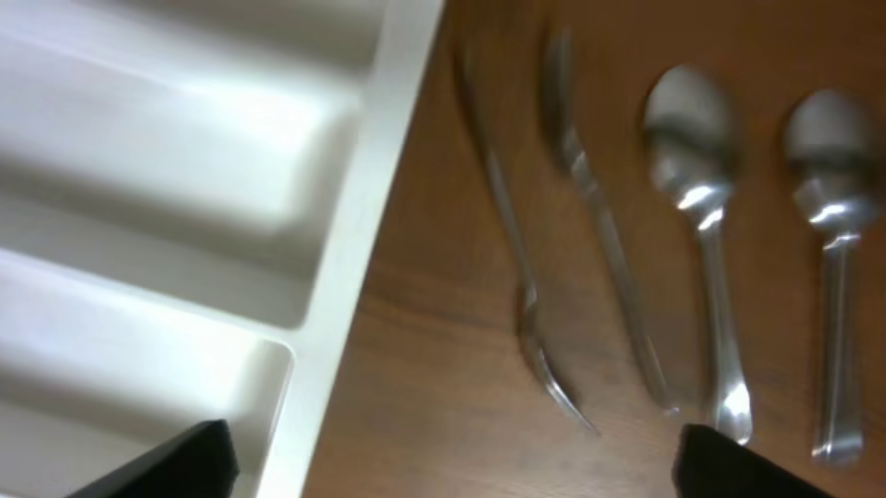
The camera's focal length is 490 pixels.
1. How far away is the spoon at 832,144 from the hand's fingertips? Roughly is fine.
Estimated at 26cm.
